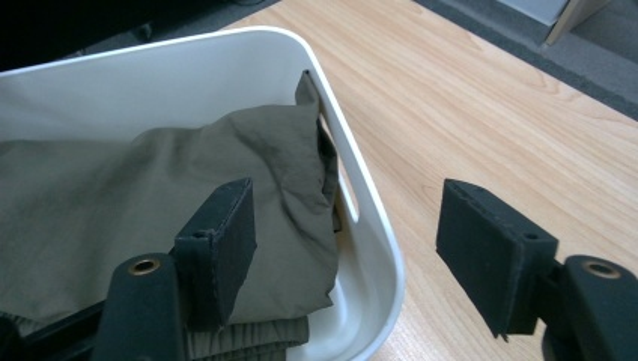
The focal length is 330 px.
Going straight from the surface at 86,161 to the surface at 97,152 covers 0.3 inches.
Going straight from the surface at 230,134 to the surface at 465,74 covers 9.4 inches.
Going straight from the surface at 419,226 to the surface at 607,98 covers 50.1 inches.
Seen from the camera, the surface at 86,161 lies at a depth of 7.8 inches.
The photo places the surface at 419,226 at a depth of 9.2 inches.
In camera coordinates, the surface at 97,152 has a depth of 8.0 inches.
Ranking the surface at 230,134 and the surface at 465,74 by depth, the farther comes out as the surface at 465,74.
